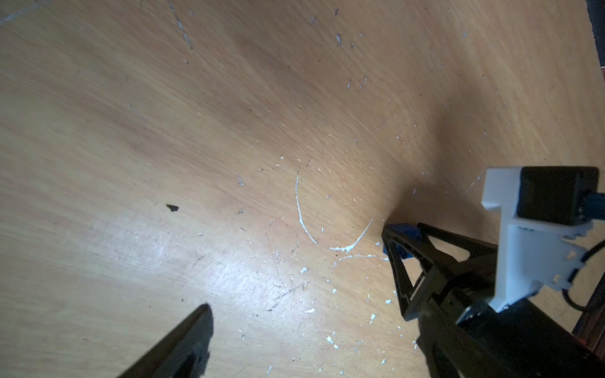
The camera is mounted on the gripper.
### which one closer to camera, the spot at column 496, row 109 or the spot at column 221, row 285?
The spot at column 221, row 285

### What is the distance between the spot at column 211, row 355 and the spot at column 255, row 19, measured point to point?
26.5 centimeters

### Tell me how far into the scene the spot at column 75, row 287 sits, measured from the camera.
15.2 centimeters

